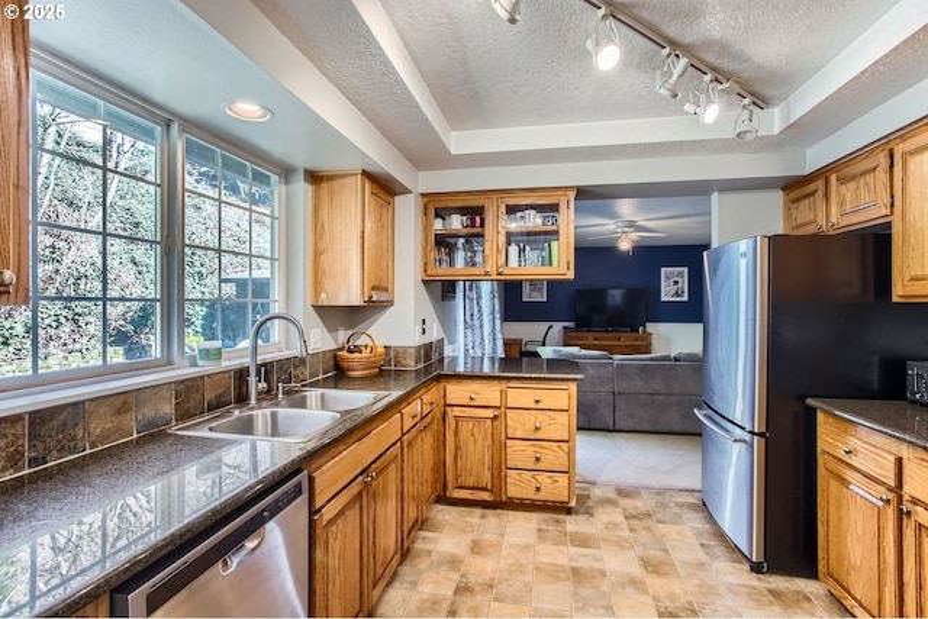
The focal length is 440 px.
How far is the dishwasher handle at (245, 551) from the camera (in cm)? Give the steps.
Edge pixels: (219, 572), (265, 530)
Physical size ≈ 15.4 cm
Size in the image = sqrt((265 - 219)^2 + (572 - 530)^2) = 62 px
Depth = focal length * physical size / size in the image = 440 * 15.4 / 62 = 109.3 cm
